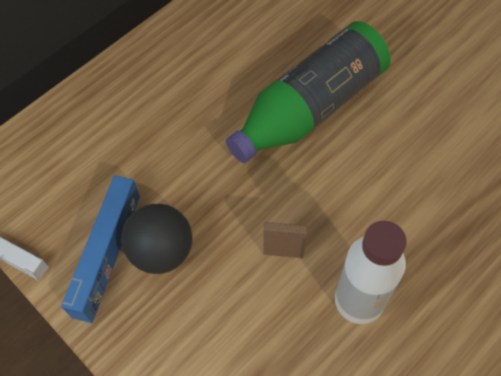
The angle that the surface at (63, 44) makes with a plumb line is 0°.
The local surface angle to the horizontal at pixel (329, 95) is 52°.
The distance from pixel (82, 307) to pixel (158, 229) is 92 millimetres.
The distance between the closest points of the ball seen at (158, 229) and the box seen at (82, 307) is 7 millimetres.
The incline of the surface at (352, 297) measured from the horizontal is 90°.
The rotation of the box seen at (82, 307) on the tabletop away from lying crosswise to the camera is 76°.
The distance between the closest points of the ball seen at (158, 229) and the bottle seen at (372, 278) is 134 millimetres.
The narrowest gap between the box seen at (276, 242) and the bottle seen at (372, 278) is 41 millimetres.
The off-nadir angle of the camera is 27°.
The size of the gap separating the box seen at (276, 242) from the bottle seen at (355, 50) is 78 millimetres.
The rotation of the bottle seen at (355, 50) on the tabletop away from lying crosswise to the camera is 42°.
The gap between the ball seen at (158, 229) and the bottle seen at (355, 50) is 81 millimetres.
